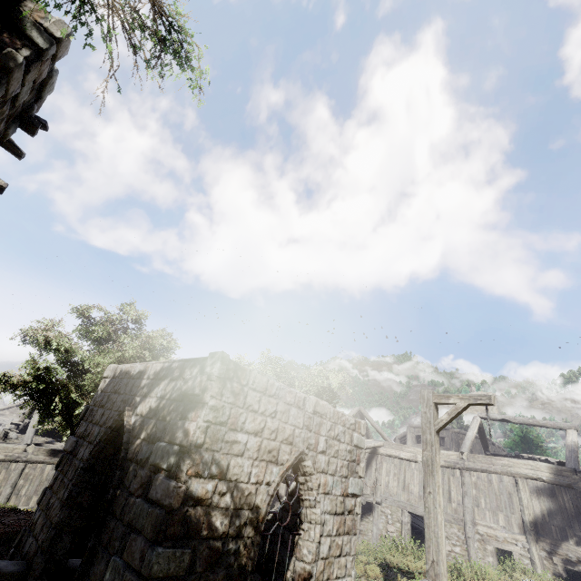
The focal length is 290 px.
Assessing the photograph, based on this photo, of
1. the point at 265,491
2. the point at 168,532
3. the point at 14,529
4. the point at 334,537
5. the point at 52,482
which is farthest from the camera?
the point at 14,529

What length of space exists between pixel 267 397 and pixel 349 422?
11.7ft

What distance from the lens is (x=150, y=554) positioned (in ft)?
13.8

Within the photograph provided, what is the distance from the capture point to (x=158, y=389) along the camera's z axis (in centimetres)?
661

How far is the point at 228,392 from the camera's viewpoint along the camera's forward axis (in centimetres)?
569

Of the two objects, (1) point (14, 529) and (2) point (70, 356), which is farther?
(2) point (70, 356)

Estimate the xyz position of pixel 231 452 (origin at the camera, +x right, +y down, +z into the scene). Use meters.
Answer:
(-1.12, 3.05, 5.48)

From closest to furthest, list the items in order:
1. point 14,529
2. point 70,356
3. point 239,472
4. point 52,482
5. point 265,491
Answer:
point 239,472, point 265,491, point 52,482, point 14,529, point 70,356

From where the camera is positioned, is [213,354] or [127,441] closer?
[213,354]

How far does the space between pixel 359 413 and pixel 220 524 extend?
23466mm

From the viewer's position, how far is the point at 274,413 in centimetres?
650

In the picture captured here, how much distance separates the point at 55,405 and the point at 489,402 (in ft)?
49.6

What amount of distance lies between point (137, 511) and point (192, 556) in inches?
45.8

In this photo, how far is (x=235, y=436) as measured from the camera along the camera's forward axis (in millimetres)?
5621

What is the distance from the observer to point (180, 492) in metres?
4.63

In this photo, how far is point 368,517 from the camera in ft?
56.2

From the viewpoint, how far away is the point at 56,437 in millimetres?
24297

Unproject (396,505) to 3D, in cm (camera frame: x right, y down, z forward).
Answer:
(601, 1221, 1652)

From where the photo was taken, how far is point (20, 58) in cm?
406

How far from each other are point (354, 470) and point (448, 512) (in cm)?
1107

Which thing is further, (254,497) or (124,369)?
(124,369)

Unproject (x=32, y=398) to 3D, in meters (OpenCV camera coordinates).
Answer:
(-10.27, 4.28, 11.55)

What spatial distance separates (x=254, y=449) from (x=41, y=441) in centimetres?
2384
